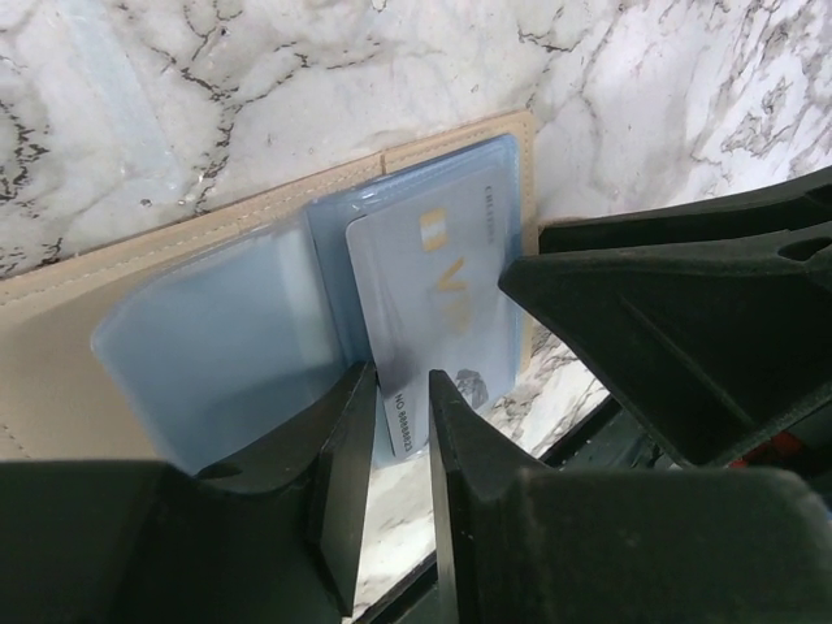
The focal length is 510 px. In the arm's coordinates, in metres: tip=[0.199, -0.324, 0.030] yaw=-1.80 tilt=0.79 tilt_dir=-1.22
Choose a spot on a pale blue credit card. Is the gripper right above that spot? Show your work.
Pale blue credit card: at (437, 286)
Where the gripper would land: (390, 377)
Offset right in the picture ≈ 0.019 m
Offset up in the picture ≈ 0.024 m
Picture right, in the arm's axes = (cos(yaw), sin(yaw)) = (cos(-1.80), sin(-1.80)) = (-0.227, -0.974)
Picture up, in the arm's axes = (-sin(yaw), cos(yaw)) = (0.974, -0.227)
Move = offset right · picture right + offset up · picture up = 0.019 · (-0.227, -0.974) + 0.024 · (0.974, -0.227) = (0.019, -0.024) m
New position = tip + move = (0.199, -0.324) + (0.019, -0.024) = (0.218, -0.348) m
Distance to move = √(0.019² + (-0.024)²) = 0.031 m
Lined up (within 0.02 m)? 0.031 ≥ 0.02, so no
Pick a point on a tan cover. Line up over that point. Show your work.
Tan cover: at (77, 352)
Where the gripper would land: (390, 377)
Offset right in the picture ≈ -0.071 m
Offset up in the picture ≈ 0.031 m
Picture right, in the arm's axes = (cos(yaw), sin(yaw)) = (cos(-1.80), sin(-1.80)) = (-0.227, -0.974)
Picture up, in the arm's axes = (-sin(yaw), cos(yaw)) = (0.974, -0.227)
Move = offset right · picture right + offset up · picture up = -0.071 · (-0.227, -0.974) + 0.031 · (0.974, -0.227) = (0.046, 0.062) m
New position = tip + move = (0.199, -0.324) + (0.046, 0.062) = (0.245, -0.262) m
Distance to move = √(0.046² + 0.062²) = 0.077 m
Lined up already (within 0.02 m)? 0.077 ≥ 0.02, so no
